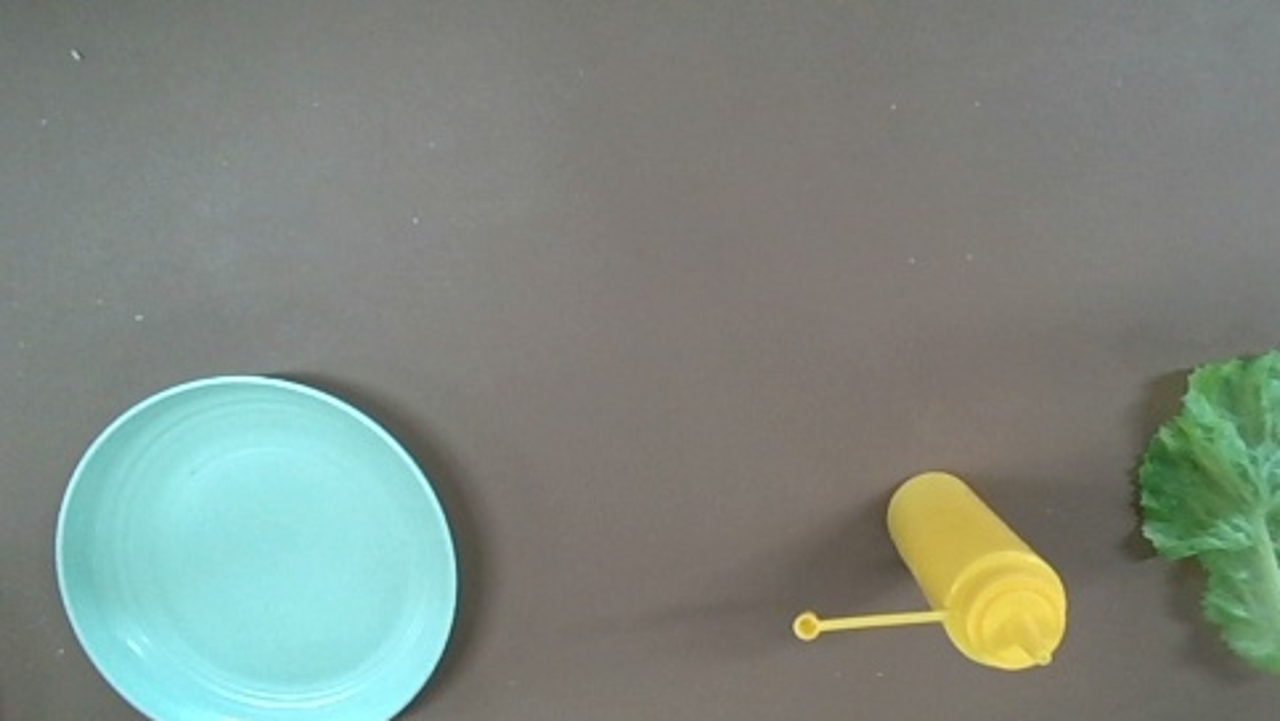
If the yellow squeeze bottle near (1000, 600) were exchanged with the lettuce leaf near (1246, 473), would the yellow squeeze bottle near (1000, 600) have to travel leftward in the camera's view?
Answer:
no
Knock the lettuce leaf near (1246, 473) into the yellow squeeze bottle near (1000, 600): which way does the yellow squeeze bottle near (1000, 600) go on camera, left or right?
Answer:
left
